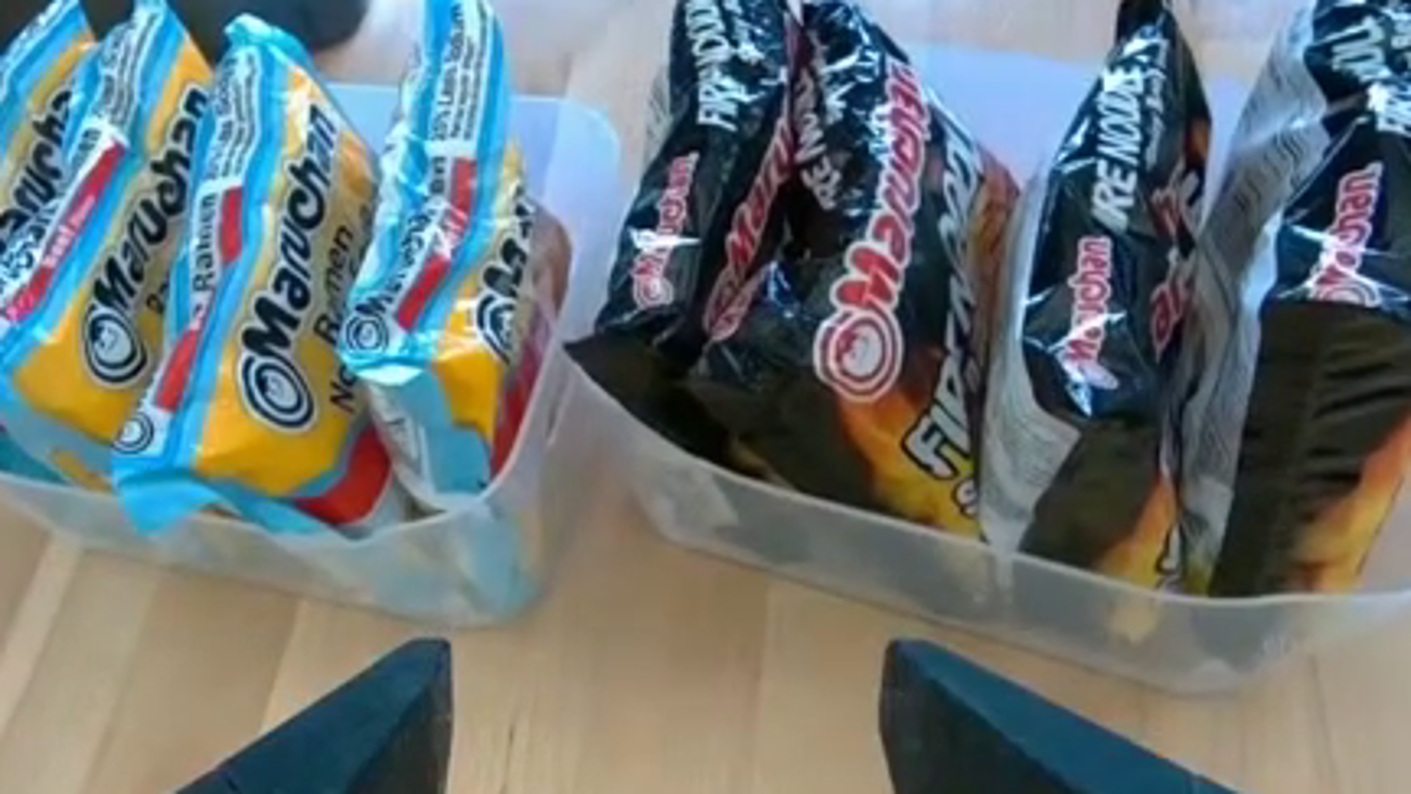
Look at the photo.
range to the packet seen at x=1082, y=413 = 7.7 inches
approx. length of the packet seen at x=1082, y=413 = 4.9 inches
